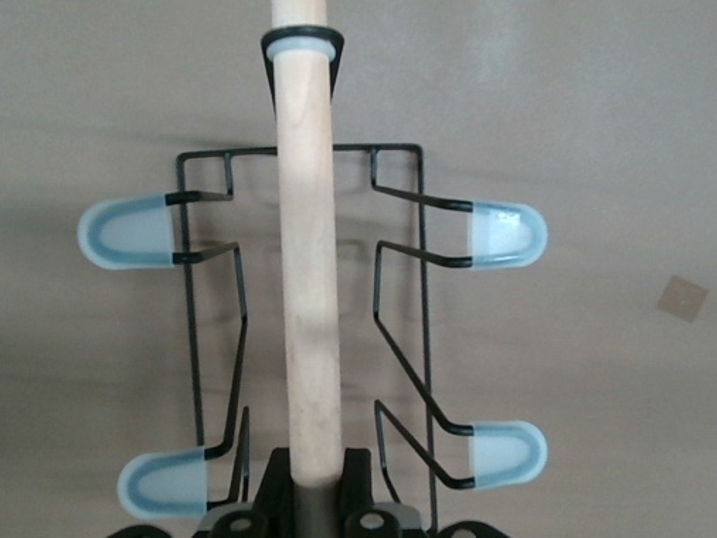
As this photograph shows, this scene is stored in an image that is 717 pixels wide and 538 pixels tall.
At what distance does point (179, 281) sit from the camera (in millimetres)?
307

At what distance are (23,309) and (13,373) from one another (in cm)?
3.8

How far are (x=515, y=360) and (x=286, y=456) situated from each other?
22.1cm

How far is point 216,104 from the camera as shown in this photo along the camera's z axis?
11.45 inches

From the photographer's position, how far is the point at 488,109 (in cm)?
30.8

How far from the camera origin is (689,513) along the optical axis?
380 millimetres

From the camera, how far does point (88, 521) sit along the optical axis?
330 millimetres

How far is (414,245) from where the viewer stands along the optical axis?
12.53 inches

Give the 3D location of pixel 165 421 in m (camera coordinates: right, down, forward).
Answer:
(-0.114, 0.090, 0.323)

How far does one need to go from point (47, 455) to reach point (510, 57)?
1.151 feet

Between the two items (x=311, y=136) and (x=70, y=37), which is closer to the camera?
(x=311, y=136)

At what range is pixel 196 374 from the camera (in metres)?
0.318

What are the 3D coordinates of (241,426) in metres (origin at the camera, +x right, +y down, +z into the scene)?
(-0.069, 0.094, 0.325)

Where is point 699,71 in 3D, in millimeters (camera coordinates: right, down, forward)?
(198, -115, 317)

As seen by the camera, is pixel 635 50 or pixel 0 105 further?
pixel 635 50

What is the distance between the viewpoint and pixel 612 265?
1.101ft

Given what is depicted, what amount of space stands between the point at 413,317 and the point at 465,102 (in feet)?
0.415

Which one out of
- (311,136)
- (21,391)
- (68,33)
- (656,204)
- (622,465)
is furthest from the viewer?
(622,465)

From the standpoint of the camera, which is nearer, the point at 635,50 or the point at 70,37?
the point at 70,37

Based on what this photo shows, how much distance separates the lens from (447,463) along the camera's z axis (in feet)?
1.144

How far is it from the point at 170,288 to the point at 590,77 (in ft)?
0.870

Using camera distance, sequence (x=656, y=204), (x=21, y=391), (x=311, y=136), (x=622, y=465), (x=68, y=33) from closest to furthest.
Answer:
(x=311, y=136)
(x=68, y=33)
(x=21, y=391)
(x=656, y=204)
(x=622, y=465)

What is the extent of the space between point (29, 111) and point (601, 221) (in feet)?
1.063
